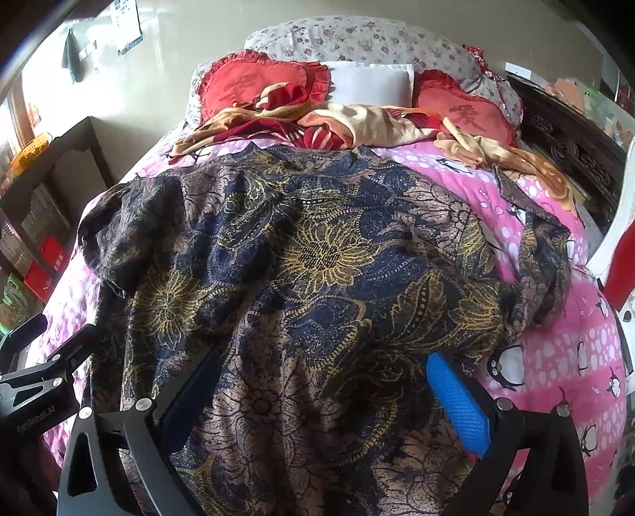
In the comparison between the spot at pixel (233, 435) and the spot at pixel (420, 231), the closer to the camera is the spot at pixel (233, 435).
The spot at pixel (464, 386) and the spot at pixel (333, 135) are 33.2 centimetres apart.
From where the picture was taken, the spot at pixel (471, 258) is about 19.4 centimetres away.
Comparing how far the spot at pixel (344, 328) and the spot at pixel (333, 135) are from the camera, the nearer is the spot at pixel (344, 328).
Seen from the camera, the spot at pixel (464, 386) lies at a depth of 7.4 centimetres.
The distance separating the spot at pixel (344, 328) and the spot at pixel (471, 258) is roughly 13.9 centimetres.
